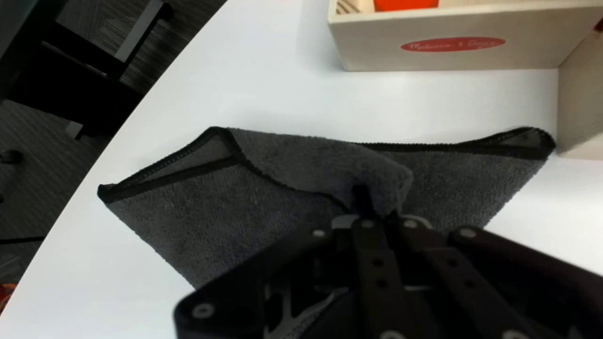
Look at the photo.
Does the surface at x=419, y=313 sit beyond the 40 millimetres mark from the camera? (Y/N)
Y.
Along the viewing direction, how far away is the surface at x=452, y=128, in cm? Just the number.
22.3
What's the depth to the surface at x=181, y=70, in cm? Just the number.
29.4
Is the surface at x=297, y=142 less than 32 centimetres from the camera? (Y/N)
Y.
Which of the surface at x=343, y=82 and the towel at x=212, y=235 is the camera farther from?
surface at x=343, y=82
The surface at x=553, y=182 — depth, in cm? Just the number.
20.1
